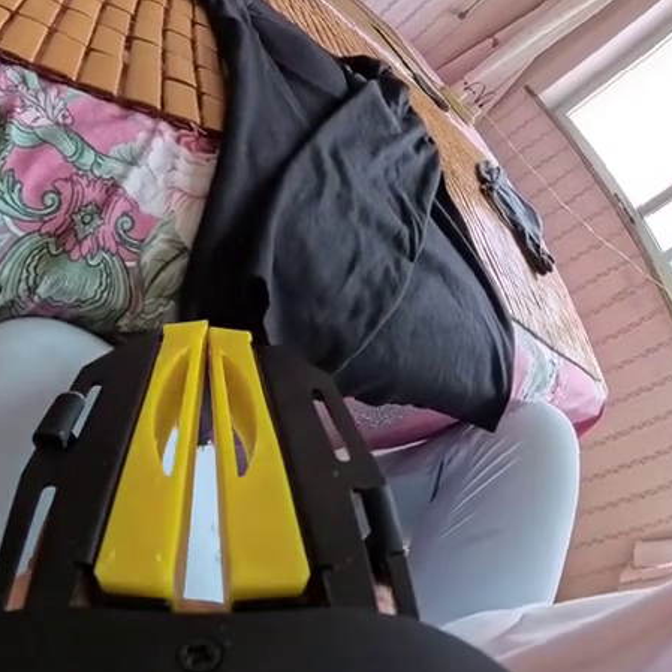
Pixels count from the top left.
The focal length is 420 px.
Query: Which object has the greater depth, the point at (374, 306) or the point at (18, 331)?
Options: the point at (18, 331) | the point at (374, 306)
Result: the point at (374, 306)
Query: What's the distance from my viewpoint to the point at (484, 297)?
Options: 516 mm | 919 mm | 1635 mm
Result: 516 mm
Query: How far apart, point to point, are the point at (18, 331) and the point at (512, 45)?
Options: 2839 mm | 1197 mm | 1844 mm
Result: 2839 mm
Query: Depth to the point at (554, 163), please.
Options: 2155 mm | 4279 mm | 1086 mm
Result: 2155 mm
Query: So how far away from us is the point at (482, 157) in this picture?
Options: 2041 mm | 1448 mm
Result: 1448 mm
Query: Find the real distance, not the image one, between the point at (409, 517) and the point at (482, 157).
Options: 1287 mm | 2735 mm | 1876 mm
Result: 1287 mm
